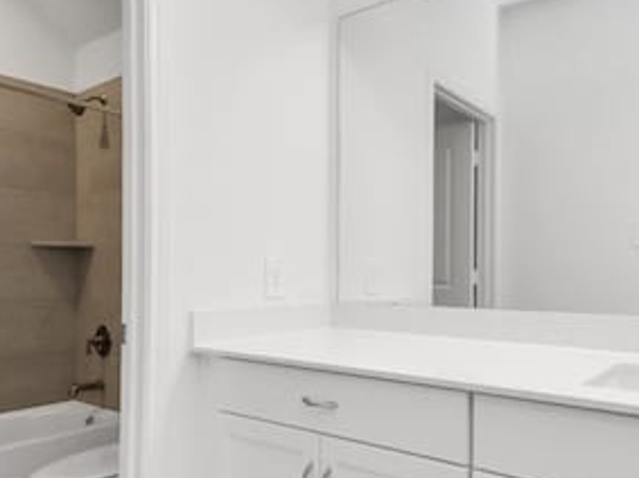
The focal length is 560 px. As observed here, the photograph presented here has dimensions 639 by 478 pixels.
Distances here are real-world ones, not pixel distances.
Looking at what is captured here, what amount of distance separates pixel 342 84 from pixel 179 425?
4.13 feet

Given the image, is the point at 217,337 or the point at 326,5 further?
the point at 326,5

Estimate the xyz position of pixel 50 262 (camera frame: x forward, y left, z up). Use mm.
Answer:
(3268, 1313, -142)

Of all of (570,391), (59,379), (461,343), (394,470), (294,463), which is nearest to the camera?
(570,391)

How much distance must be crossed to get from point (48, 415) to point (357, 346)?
2047mm

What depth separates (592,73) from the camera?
1.50 m

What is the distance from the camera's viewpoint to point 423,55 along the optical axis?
1913 mm

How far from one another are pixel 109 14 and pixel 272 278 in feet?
6.11

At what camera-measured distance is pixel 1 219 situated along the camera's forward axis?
123 inches

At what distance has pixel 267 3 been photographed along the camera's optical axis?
1.93 metres

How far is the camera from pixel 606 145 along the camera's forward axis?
1464 mm

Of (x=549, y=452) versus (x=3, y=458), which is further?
(x=3, y=458)

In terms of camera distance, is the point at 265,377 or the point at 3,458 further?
the point at 3,458

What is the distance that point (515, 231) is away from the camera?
164cm

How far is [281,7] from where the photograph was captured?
6.44 feet

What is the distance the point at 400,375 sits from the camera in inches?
44.6

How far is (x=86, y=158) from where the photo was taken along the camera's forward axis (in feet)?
10.9

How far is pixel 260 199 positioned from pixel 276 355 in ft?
1.94

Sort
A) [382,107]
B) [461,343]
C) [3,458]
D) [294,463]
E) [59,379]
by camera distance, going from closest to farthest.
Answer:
1. [294,463]
2. [461,343]
3. [382,107]
4. [3,458]
5. [59,379]

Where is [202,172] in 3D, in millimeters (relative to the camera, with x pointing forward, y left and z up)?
(1718, 304, 181)

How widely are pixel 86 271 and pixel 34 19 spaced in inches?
49.8

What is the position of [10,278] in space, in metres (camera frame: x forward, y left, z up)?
(3.12, 1.43, -0.21)

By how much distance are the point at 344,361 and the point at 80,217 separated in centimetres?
243
